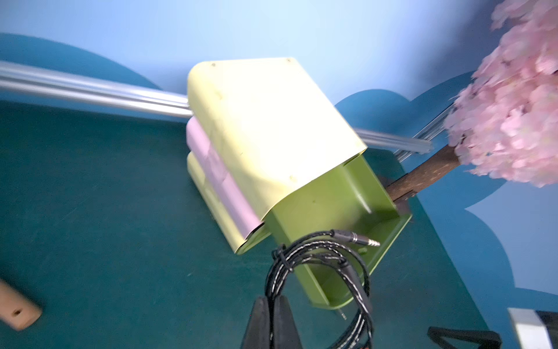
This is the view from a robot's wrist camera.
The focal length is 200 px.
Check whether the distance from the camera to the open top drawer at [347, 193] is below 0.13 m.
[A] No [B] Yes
A

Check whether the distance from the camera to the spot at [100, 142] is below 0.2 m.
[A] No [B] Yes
A

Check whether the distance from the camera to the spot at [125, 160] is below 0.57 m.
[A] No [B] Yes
B

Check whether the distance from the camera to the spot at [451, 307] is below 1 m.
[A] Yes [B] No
A

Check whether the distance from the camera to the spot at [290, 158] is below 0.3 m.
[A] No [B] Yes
B

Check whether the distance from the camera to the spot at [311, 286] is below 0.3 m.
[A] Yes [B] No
A

